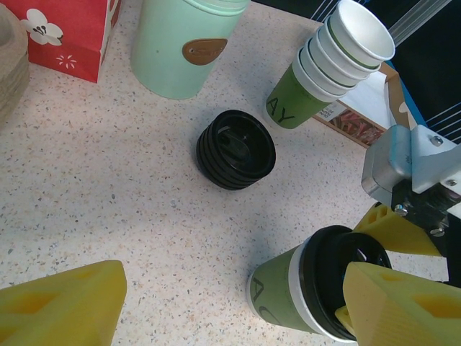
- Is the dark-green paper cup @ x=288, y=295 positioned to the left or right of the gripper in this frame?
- My answer: right.
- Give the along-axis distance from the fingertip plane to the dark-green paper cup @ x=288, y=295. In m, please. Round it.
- Looks like 0.09 m.
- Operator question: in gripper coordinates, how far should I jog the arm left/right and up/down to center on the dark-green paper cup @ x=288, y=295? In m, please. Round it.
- Move the gripper 0.04 m right and 0.12 m down.
